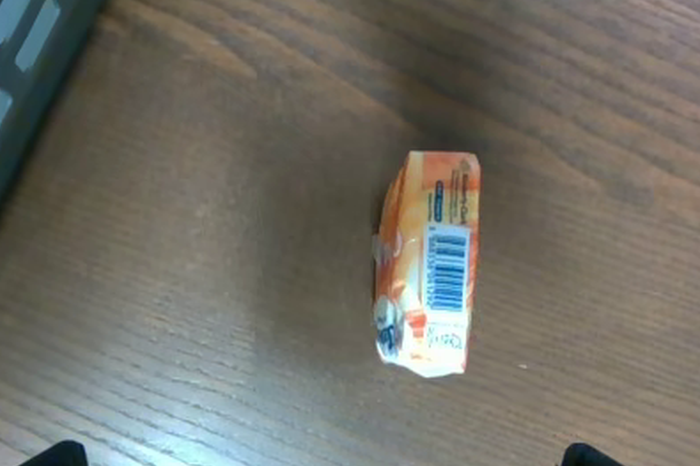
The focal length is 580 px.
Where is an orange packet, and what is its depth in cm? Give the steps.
Location: (426, 243)
Endpoints: (422, 374), (428, 153)
Size in pixels = √((428 − 422)² + (374 − 153)²) = 221 px
Actual size ≈ 7.6 cm
Depth = focal length × actual size ÷ size in pixels = 580 × 7.6 ÷ 221 = 19.9 cm
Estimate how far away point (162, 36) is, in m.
0.254
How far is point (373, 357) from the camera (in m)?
0.244
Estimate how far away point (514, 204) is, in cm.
25.3
